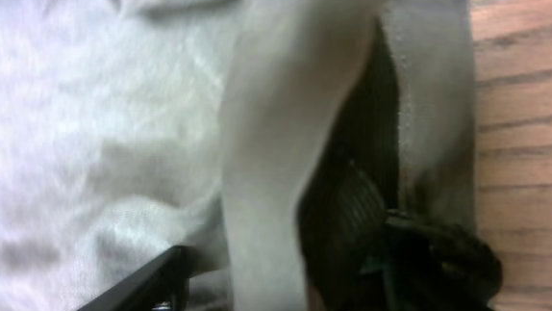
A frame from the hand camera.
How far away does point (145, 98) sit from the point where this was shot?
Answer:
12.3 centimeters.
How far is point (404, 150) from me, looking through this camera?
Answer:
9.2 centimeters.
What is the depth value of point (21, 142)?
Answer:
14.7 centimeters.
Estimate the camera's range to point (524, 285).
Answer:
9.1 centimeters.
